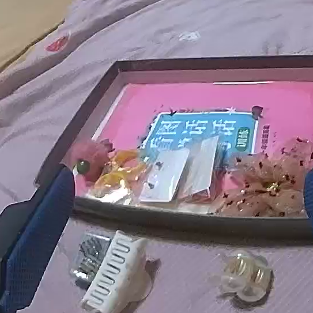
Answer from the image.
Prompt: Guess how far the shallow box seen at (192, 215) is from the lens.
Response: Approximately 28.3 cm.

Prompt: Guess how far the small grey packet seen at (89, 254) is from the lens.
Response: Approximately 30.3 cm.

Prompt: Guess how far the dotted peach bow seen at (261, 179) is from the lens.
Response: Approximately 30.6 cm.

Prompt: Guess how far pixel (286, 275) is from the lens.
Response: Approximately 26.0 cm.

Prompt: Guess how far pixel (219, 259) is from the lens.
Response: Approximately 28.7 cm.

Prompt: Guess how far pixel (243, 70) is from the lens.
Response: Approximately 42.7 cm.

